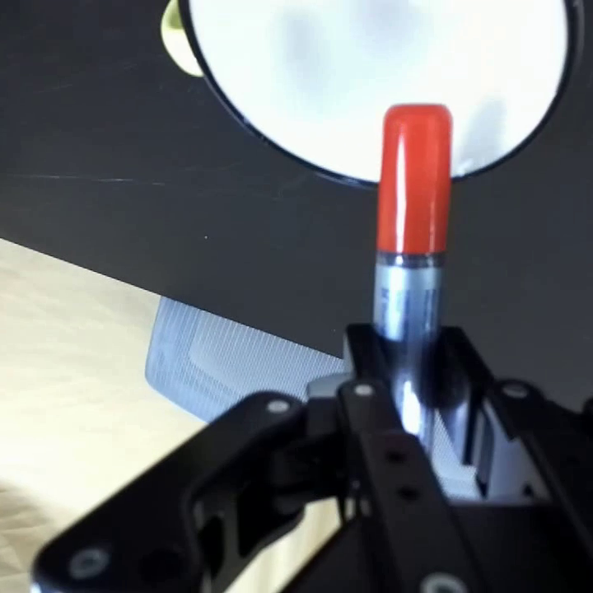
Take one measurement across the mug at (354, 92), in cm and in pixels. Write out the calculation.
Actual size ≈ 9.3 cm
Edge pixels: (220, 92), (559, 92)
Size in the image = 559 - 220 = 339 px
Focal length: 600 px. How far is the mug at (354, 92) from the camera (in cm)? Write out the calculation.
Distance from the camera = focal length * actual size / size in the image = 600 * 9.3 / 339 = 16.5 cm
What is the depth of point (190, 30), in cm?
16.4
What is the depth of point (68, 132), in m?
0.383
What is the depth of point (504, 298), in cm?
38.6
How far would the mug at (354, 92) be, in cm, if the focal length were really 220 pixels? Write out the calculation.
Distance from the camera = focal length * actual size / size in the image = 220 * 9.3 / 339 = 6.0 cm
